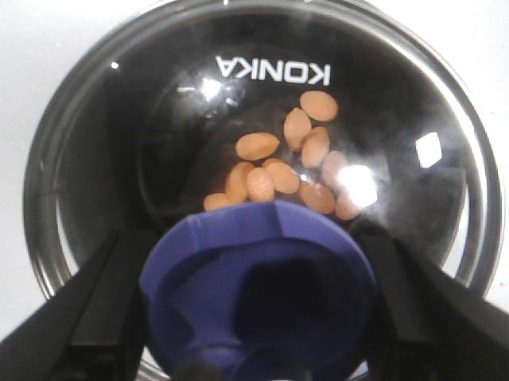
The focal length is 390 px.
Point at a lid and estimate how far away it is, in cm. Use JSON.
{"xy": [145, 130], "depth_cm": 23.5}
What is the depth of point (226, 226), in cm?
8.3
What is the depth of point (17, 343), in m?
0.068
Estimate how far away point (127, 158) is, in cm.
23.5
